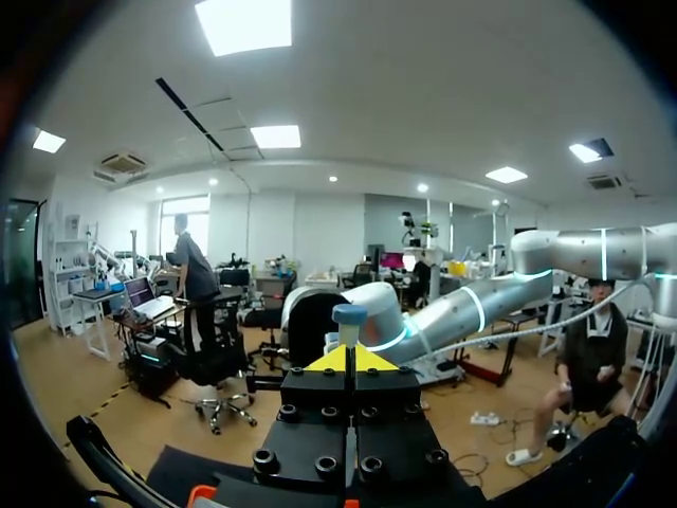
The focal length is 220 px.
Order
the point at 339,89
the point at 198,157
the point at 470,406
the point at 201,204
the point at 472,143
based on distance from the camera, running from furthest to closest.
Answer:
the point at 201,204
the point at 198,157
the point at 472,143
the point at 339,89
the point at 470,406

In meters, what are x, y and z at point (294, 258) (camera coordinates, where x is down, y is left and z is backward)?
(-0.134, 1.203, -4.836)

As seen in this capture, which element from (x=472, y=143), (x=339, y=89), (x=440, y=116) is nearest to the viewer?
(x=339, y=89)

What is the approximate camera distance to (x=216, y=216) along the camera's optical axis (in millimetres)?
4430

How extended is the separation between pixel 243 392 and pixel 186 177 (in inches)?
141.79

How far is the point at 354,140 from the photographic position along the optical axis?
104.33 inches

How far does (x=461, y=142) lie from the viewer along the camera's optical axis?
2369mm

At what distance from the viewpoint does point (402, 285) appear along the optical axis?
4531 millimetres

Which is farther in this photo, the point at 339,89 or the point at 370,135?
the point at 370,135

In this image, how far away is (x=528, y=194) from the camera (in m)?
3.80

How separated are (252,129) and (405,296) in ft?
13.47

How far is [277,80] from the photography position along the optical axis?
1.35 meters

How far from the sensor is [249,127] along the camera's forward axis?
2081mm

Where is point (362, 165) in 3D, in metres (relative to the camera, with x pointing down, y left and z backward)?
(-1.602, -0.207, -3.377)

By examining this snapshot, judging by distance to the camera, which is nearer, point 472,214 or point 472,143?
point 472,143

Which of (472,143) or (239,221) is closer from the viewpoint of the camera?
(472,143)

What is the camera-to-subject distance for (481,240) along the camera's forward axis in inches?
223.97

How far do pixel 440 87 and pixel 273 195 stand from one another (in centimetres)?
411.0

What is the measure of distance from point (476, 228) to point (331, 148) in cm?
478.6

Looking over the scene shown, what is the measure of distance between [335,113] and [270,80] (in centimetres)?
84.4

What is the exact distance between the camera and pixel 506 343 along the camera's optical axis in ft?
8.24

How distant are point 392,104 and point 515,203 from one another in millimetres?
4581

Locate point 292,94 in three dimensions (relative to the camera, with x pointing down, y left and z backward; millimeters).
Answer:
(-1575, 527, -1590)
